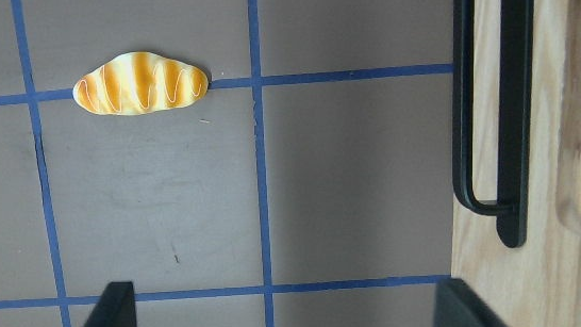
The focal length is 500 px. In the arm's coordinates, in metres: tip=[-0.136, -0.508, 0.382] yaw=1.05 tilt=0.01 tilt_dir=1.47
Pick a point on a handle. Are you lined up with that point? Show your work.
Handle: at (509, 208)
Where the gripper would land: (263, 131)
Offset right in the picture ≈ 0.152 m
Offset up in the picture ≈ -0.022 m
Picture right, in the arm's axes = (cos(yaw), sin(yaw)) = (cos(1.05), sin(1.05)) = (0.498, 0.867)
Picture up, in the arm's axes = (-sin(yaw), cos(yaw)) = (-0.867, 0.498)
Move = offset right · picture right + offset up · picture up = 0.152 · (0.498, 0.867) + (-0.022) · (-0.867, 0.498) = (0.095, 0.121) m
New position = tip + move = (-0.136, -0.508) + (0.095, 0.121) = (-0.041, -0.387) m
Distance to move = √(0.095² + 0.121²) = 0.154 m
Lined up (within 0.02 m)? 0.154 ≥ 0.02, so no
